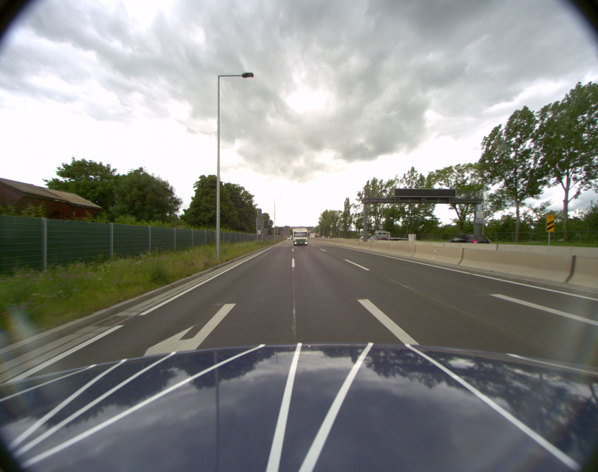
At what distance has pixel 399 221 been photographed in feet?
188

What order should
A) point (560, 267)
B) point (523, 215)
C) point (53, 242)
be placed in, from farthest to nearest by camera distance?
point (523, 215), point (53, 242), point (560, 267)

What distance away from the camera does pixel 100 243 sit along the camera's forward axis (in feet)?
29.3

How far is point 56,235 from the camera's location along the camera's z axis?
7.31 meters

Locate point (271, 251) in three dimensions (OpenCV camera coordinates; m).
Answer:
(-3.40, 1.49, 24.67)

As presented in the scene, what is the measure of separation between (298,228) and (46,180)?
103ft

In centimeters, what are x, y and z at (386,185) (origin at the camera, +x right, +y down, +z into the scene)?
(2704, -1644, 6582)

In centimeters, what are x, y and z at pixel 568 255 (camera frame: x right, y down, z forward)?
(984, 64, 771)

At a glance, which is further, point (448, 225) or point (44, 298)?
point (448, 225)

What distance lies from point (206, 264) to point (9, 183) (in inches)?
357

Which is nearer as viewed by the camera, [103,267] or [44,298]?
[44,298]

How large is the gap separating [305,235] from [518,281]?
3123 centimetres

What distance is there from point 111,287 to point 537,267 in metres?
12.2

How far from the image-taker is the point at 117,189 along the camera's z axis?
68.7 ft

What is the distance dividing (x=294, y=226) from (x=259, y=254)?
16.9 meters

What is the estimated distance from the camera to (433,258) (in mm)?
10812

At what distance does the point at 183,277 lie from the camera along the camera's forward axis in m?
8.08

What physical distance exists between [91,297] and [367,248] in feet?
63.1

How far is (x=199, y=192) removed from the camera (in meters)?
37.9

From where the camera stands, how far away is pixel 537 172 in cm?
2602

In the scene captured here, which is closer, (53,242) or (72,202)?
(53,242)

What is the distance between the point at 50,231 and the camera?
7146 millimetres

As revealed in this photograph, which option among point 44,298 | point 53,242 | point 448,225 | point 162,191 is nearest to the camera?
point 44,298
